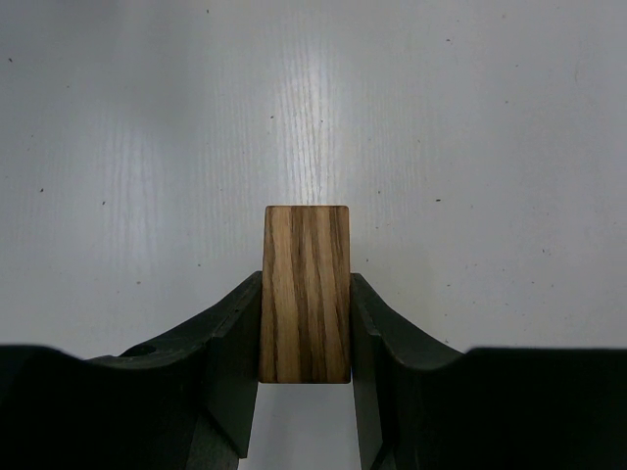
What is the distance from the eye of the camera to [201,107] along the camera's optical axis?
0.23 metres

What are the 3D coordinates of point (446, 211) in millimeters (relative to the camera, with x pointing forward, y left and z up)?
(226, -73, 13)

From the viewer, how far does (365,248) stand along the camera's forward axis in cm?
22.4

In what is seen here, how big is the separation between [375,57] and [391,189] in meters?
0.08

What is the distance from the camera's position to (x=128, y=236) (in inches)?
8.87

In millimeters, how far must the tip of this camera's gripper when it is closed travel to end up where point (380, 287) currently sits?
84

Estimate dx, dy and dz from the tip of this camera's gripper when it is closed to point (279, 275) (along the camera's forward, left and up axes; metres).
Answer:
(-0.018, 0.009, 0.004)

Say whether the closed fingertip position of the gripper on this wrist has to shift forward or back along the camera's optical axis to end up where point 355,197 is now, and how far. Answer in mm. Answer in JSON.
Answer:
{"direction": "forward", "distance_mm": 78}

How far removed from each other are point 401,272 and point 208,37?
18.7cm

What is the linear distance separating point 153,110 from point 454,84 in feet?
0.61

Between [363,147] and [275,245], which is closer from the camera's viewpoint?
[275,245]

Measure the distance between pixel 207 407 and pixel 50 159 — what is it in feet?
0.74

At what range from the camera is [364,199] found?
8.95 inches

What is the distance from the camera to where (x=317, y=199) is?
22.7 centimetres

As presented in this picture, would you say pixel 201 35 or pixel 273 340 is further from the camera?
pixel 201 35

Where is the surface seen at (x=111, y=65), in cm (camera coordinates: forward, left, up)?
(23.7, 13.2, 10.4)

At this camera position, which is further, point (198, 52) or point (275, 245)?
point (198, 52)

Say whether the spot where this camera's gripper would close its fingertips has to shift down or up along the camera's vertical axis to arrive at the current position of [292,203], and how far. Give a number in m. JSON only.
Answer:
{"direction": "up", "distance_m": 0.036}

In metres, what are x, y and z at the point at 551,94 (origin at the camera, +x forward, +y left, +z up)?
(0.234, -0.141, 0.085)

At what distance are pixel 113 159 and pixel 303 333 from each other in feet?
0.58

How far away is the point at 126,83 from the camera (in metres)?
0.24

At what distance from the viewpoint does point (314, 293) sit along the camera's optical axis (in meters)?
0.13

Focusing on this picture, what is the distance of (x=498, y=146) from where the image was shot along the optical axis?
0.757ft

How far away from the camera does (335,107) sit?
234 millimetres

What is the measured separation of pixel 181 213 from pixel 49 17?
155 millimetres
